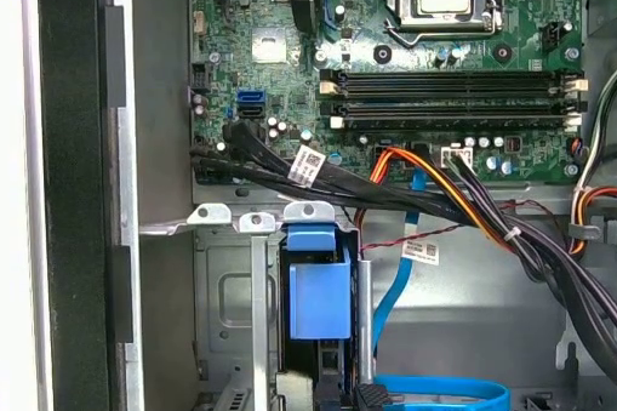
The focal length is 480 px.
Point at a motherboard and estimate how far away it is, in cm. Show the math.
Position in the image: (356, 39)
Opposite edges: (192, 53), (581, 53)
Size in pixels = 581 − 192 = 389 px
Actual size ≈ 24.4 cm
Depth = focal length × actual size / size in pixels = 480 × 24.4 / 389 = 30.1 cm
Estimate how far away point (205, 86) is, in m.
0.297
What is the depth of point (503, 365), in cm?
32.8
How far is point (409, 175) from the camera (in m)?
0.297
